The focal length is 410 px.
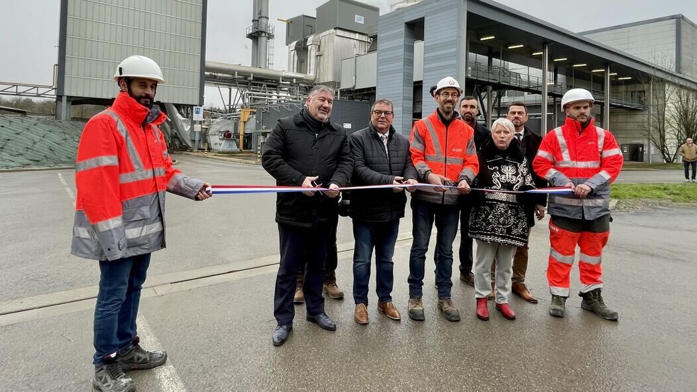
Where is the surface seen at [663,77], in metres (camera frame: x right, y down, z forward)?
(27.99, -10.57, 36.50)

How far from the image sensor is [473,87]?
108 feet

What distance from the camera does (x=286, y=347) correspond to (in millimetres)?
3219

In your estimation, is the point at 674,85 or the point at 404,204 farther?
the point at 674,85

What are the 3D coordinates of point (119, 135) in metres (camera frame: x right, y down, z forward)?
(-1.43, -0.38, 2.56)

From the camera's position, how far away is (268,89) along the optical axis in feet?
148

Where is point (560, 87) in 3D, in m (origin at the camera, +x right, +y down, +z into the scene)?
(20.15, -10.31, 39.09)

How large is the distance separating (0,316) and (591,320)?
17.6ft

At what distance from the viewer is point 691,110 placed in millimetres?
30125

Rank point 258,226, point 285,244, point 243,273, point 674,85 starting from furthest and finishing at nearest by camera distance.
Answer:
point 674,85 → point 258,226 → point 243,273 → point 285,244

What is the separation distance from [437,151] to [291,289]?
6.23 feet

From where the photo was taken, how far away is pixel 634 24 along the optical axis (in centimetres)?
4525

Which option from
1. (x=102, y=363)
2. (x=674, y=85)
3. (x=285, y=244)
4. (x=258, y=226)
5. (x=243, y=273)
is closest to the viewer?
(x=102, y=363)

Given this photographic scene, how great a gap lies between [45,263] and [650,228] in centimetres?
1029

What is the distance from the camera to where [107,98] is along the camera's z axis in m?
36.2

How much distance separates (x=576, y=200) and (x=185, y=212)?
776 cm

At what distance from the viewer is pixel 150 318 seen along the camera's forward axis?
3.69m

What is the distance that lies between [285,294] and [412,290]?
123 cm

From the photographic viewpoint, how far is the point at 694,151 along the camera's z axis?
16.5 m

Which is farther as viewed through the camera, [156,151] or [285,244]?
[285,244]

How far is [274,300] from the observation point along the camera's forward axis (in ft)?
11.5

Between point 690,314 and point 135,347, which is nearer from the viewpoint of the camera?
point 135,347

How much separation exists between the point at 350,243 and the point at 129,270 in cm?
418
